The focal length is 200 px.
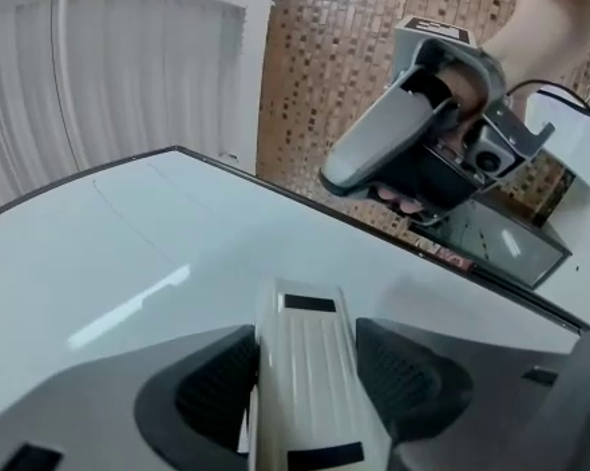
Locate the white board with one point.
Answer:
(79, 285)

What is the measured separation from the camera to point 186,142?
1770mm

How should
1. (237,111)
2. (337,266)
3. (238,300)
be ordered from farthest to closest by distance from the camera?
(237,111), (337,266), (238,300)

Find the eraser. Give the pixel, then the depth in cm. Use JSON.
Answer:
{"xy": [304, 352], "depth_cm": 9.2}

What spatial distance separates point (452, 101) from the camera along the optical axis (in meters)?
0.091

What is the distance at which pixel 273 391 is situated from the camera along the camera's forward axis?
77 mm

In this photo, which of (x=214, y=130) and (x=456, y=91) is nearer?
(x=456, y=91)

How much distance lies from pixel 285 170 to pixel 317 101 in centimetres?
76.0

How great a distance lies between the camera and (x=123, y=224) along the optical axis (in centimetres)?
20.7

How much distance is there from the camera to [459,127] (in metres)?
0.104

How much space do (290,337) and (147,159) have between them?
1.341 feet

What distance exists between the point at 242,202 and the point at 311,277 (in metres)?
0.112

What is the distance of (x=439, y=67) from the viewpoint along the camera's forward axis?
88 mm

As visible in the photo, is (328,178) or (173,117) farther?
(173,117)

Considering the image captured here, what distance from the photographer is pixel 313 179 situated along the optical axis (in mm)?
1881

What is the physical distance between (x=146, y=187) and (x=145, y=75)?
65.13 inches

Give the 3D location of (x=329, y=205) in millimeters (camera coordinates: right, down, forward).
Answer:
(342, -297, 1950)

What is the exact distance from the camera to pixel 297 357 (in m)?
0.090

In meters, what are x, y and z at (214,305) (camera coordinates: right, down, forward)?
(-0.059, 0.052, 0.140)
